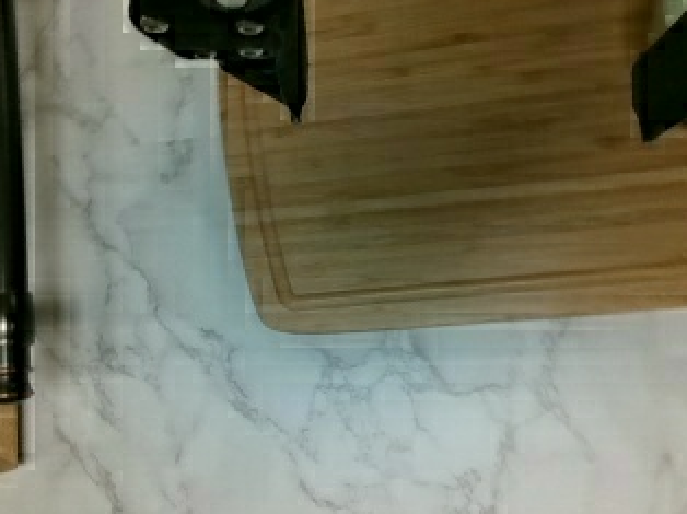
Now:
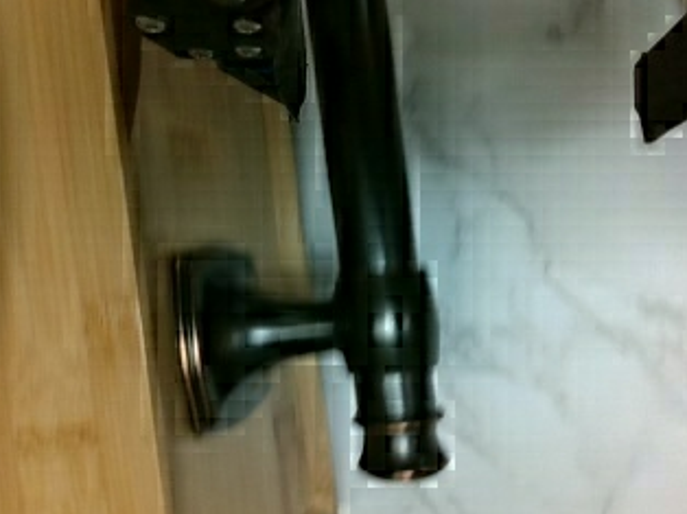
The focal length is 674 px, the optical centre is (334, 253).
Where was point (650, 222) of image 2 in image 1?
[209, 285]
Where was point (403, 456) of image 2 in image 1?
[3, 387]
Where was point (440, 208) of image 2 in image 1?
[100, 275]
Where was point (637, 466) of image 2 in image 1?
[197, 428]
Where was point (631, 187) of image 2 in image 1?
[200, 265]
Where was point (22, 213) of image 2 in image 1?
out of view
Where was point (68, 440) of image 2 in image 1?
out of view
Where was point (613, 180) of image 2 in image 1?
[191, 261]
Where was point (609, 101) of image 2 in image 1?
[191, 218]
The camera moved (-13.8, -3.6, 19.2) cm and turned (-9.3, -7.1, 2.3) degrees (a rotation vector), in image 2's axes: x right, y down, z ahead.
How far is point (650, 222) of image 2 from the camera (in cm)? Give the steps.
Same point in image 1: (209, 285)
Lens distortion: small
With the camera's turn undone = (209, 285) rotated by (9.3, 7.1, -2.3) degrees = (293, 179)
Parallax in x = 293 − 650 = -357 px
Pixels from centre = 293 − 334 = -41 px
Depth = (focal length × move right − pixels from centre × move ahead) / parallax = (674 × (-13.8) − (-41) × 19.2) / (-357) = (-9301.2 − (-787.2)) / (-357) = -8514 / (-357) = 23.8 cm
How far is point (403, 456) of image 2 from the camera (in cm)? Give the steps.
Same point in image 1: (3, 387)
Lens distortion: small
With the camera's turn undone = (3, 387) rotated by (9.3, 7.1, -2.3) degrees = (110, 283)
Parallax in x = 110 − 403 = -293 px
Pixels from centre = 110 − 334 = -224 px
Depth = (focal length × move right − pixels from centre × move ahead) / parallax = (674 × (-13.8) − (-224) × 19.2) / (-293) = (-9301.2 − (-4300.8)) / (-293) = -5000.4 / (-293) = 17.1 cm
